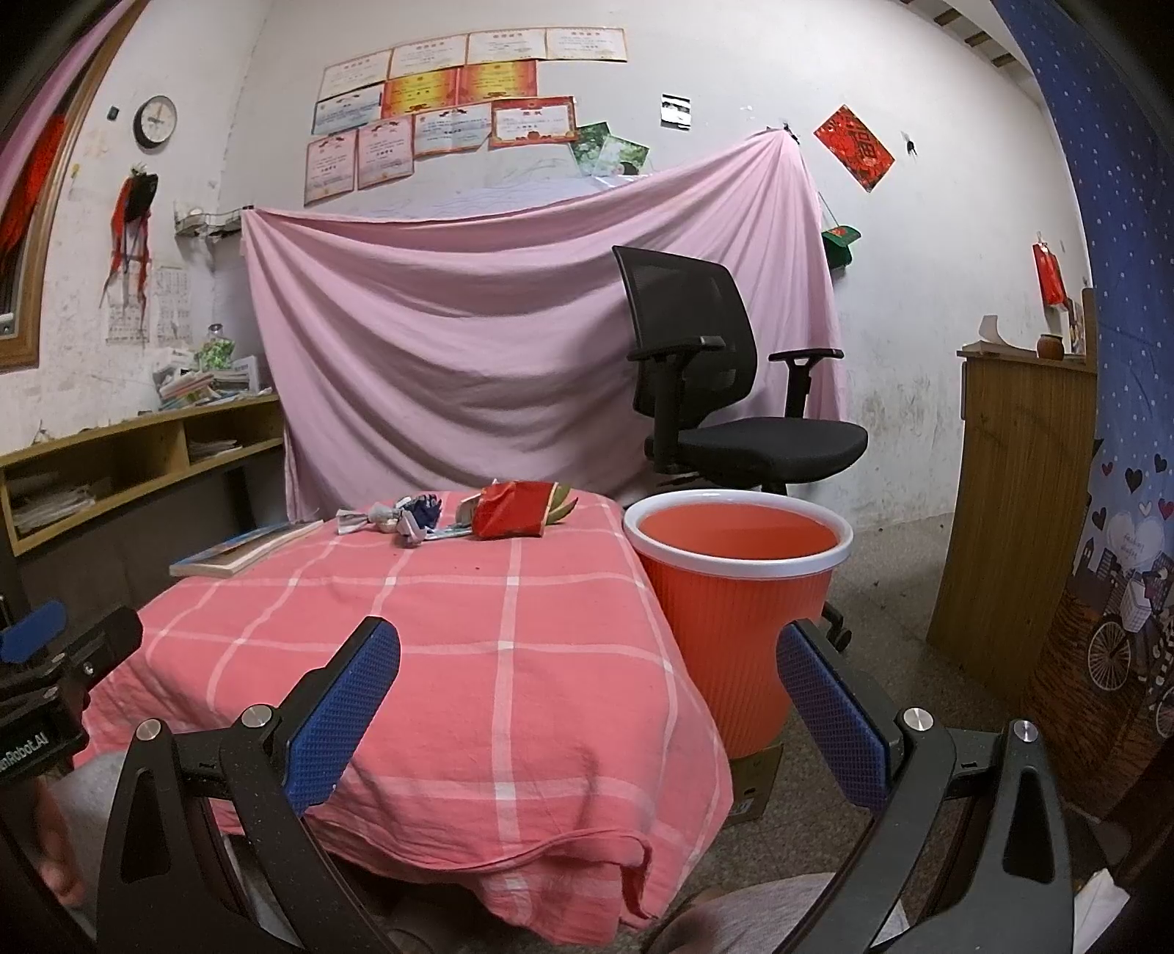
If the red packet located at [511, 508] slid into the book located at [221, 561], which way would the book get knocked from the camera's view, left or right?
Left.
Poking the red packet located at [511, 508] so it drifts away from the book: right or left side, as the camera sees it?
Left.
